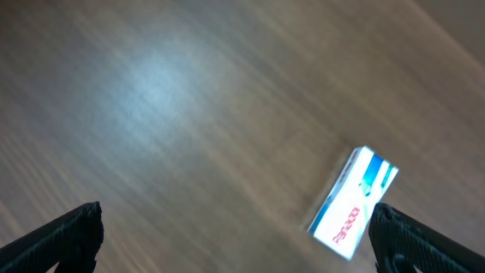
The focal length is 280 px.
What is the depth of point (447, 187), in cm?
36.3
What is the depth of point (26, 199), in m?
0.299
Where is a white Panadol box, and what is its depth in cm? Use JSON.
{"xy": [341, 221], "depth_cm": 30.9}
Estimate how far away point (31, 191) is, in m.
0.301
